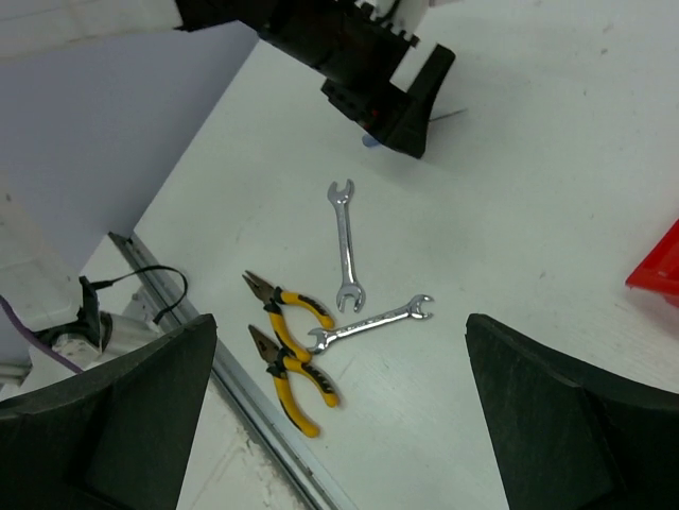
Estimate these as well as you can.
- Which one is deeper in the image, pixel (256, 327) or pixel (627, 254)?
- Pixel (256, 327).
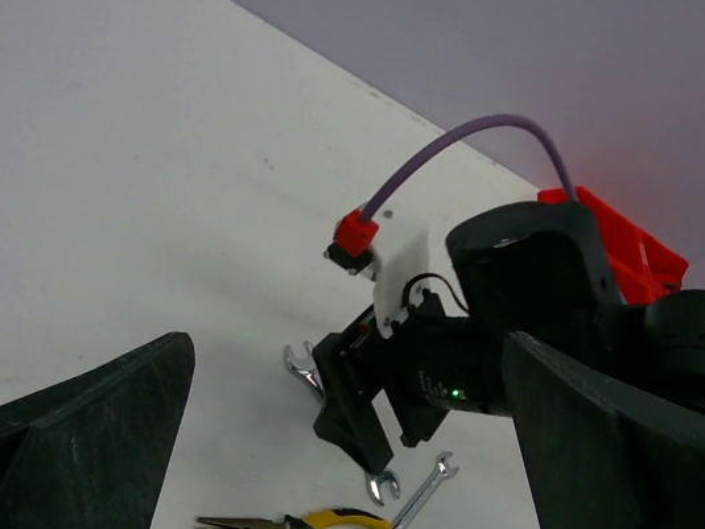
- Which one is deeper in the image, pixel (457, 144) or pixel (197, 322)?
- Pixel (457, 144).
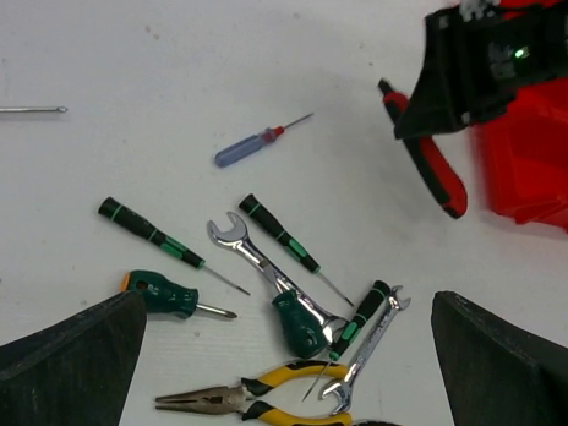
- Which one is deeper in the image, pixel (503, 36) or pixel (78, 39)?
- Pixel (78, 39).
